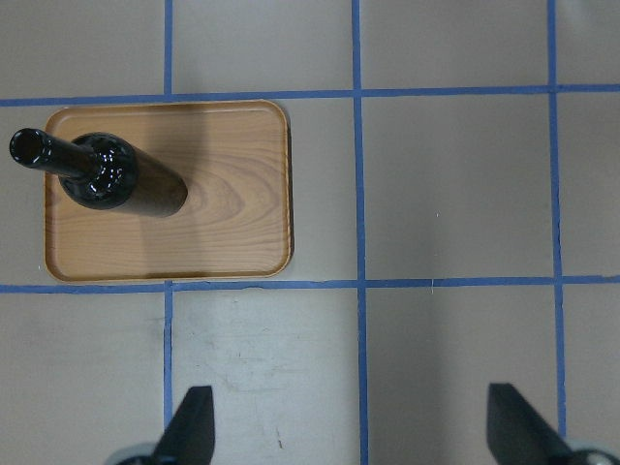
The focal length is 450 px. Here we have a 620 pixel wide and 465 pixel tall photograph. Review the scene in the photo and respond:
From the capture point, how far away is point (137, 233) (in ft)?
1.844

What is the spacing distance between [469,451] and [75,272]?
0.534 meters

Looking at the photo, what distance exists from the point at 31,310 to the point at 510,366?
0.598 m

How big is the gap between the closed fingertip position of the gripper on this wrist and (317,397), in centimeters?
41.5

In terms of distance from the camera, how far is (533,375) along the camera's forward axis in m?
0.544

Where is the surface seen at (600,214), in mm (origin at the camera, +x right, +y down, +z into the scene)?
(352, -21, 551)

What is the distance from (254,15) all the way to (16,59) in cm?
31.3

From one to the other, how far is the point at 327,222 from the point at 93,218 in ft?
0.968

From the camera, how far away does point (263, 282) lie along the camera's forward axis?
556 mm

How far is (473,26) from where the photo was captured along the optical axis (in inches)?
22.23

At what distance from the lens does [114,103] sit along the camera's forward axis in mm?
571

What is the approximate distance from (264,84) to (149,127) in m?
0.156

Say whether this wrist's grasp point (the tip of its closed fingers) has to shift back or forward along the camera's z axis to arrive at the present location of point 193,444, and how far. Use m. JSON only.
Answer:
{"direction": "back", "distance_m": 0.037}

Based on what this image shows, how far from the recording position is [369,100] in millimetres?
564

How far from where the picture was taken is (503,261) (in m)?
0.551

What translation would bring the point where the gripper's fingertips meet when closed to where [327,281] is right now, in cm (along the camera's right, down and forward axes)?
(0.5, 0.3, 39.4)

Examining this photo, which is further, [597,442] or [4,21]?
[4,21]

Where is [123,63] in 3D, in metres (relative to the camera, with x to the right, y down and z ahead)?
(-0.244, -0.216, 0.573)

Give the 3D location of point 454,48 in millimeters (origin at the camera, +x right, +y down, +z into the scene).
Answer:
(177, -230, 564)

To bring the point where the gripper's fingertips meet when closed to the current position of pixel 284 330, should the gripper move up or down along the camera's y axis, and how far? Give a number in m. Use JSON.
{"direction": "down", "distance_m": 0.064}

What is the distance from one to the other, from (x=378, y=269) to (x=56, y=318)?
0.407m

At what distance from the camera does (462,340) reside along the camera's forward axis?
548mm

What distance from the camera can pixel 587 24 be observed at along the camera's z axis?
562mm
